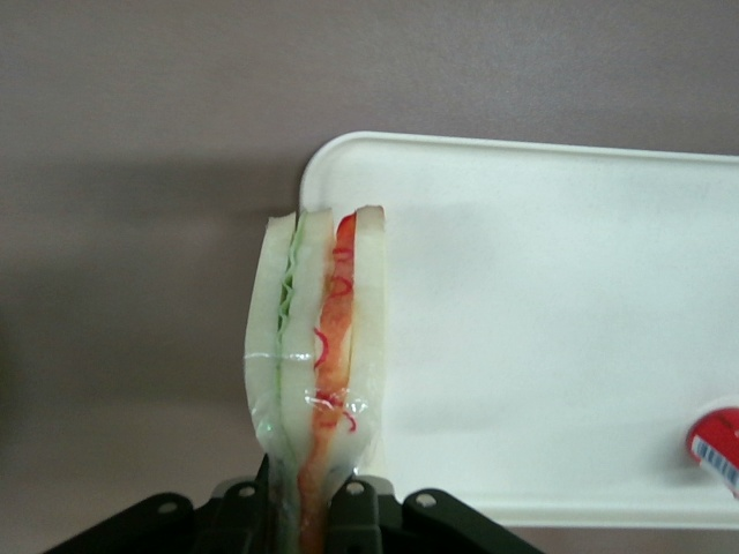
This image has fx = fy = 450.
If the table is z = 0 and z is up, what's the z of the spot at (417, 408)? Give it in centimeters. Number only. 0.0
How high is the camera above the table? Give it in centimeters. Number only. 26.5
